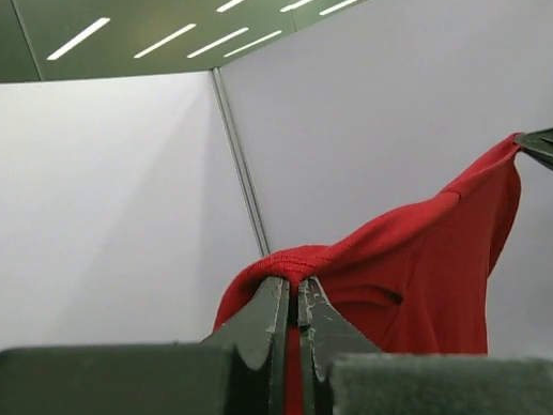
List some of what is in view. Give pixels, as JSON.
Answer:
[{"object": "shirt", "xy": [427, 274]}]

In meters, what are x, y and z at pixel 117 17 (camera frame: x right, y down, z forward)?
(-0.794, -0.947, 2.152)

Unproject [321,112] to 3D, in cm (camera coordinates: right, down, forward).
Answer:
(12.5, -26.1, 116.0)

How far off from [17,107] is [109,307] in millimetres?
468

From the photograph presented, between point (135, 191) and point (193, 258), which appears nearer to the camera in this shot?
point (135, 191)

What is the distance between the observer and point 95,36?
6.895 ft

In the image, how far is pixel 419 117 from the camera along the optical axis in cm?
99.8

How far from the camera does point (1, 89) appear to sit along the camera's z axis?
855 millimetres

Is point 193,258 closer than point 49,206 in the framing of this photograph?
No

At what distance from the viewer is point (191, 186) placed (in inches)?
47.01

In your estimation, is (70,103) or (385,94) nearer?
(70,103)

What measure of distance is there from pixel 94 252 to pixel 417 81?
2.789 ft

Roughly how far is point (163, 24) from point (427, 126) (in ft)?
5.91

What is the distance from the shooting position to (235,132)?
134.6 cm

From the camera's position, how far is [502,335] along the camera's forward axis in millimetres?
987

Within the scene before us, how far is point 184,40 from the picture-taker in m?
2.37

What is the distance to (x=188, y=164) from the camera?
47.00 inches

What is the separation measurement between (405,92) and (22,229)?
0.90 m
